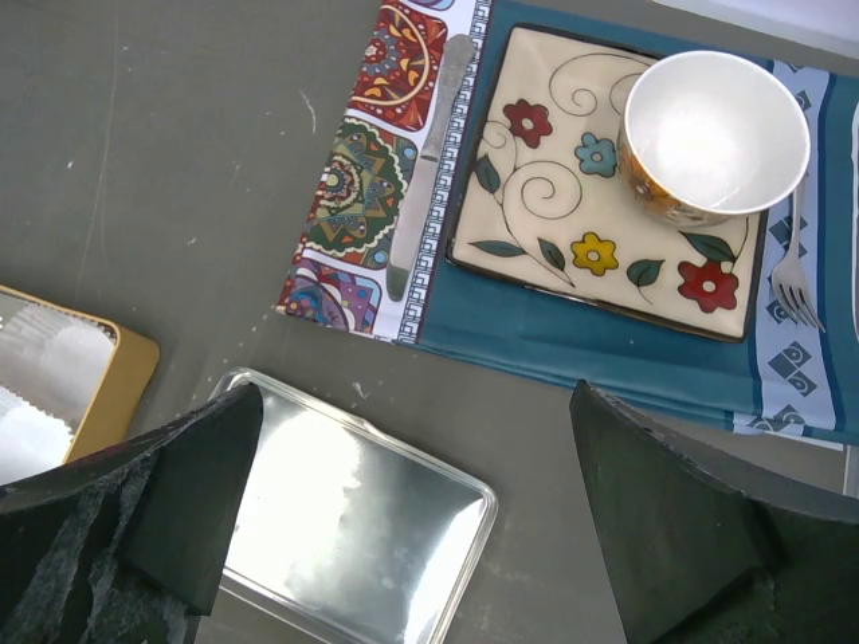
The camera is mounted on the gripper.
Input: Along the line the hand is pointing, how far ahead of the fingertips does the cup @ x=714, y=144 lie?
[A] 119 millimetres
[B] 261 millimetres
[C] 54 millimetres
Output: B
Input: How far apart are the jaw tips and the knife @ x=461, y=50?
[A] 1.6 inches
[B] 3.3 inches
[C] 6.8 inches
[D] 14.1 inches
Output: D
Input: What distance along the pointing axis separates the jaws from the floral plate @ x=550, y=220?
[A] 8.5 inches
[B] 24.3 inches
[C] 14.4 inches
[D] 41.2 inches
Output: A
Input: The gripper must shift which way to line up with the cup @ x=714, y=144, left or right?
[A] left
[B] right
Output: B
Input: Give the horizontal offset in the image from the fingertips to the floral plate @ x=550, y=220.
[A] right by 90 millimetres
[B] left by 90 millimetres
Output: A
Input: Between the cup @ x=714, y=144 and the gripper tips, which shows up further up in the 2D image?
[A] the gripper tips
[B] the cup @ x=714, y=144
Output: B
